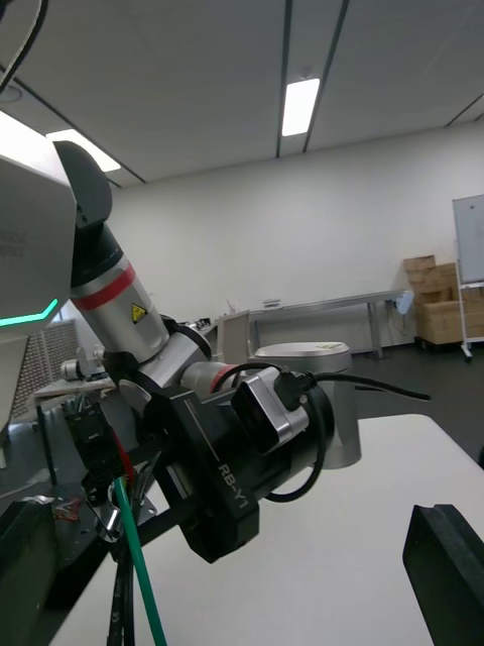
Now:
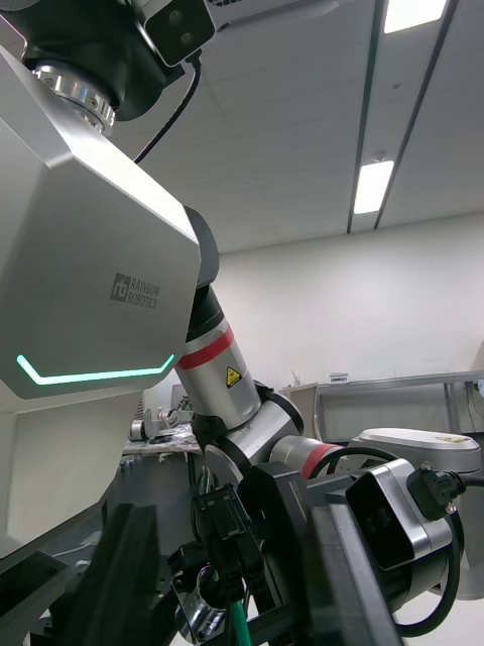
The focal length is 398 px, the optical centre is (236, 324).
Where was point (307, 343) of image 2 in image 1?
[240, 272]
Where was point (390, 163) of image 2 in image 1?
[316, 80]
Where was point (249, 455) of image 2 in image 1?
[161, 384]
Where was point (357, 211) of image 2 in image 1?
[285, 133]
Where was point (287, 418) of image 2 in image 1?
[195, 346]
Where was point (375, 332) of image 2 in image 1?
[305, 258]
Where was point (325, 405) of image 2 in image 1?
[260, 331]
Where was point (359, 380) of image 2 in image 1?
[291, 304]
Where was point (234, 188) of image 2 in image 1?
[154, 107]
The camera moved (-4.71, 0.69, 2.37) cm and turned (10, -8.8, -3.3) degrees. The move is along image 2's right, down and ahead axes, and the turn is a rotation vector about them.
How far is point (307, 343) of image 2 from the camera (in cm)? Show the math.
In image 1: (240, 272)
Lens distortion: small
With the camera's turn undone = (240, 272) rotated by (-10, 8.8, 3.3) degrees = (303, 344)
Disparity in x = 303 - 307 = -4 px, too small to triangulate
Estimated depth ~ 516.4 cm
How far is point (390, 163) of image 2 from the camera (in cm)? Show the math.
In image 1: (316, 80)
Lens distortion: small
With the camera's turn undone = (316, 80) rotated by (-10, 8.8, 3.3) degrees = (384, 165)
Disparity in x = 384 - 390 = -6 px, too small to triangulate
Estimated depth ~ 357.2 cm
